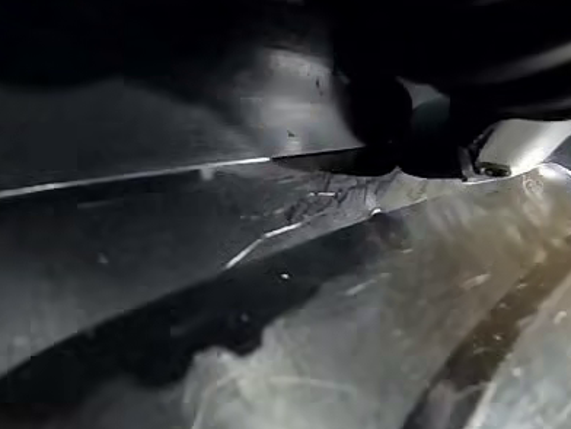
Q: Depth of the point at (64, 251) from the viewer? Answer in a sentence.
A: The camera sees the point at (64, 251) at a depth of 11.1 cm.
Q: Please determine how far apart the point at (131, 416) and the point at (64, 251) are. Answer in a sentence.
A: The 3D distance between the point at (131, 416) and the point at (64, 251) comes to 4.5 cm.
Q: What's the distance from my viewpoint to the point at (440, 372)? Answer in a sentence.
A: Measured from the camera, the point at (440, 372) is 13.8 cm away.
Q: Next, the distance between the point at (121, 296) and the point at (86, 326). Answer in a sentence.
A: The actual distance between the point at (121, 296) and the point at (86, 326) is close to 1.1 cm.
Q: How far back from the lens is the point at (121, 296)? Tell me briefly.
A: The depth of the point at (121, 296) is 11.1 cm.
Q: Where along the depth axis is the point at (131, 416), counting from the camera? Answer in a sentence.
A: The point at (131, 416) appears at a camera distance of 9.1 cm.
